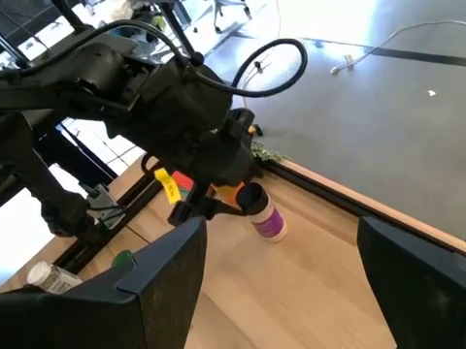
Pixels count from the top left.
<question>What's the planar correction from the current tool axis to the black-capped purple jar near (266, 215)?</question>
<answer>0.9 centimeters to the right / 17.6 centimeters down</answer>
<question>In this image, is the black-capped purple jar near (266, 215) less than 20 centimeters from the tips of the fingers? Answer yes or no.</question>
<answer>No</answer>
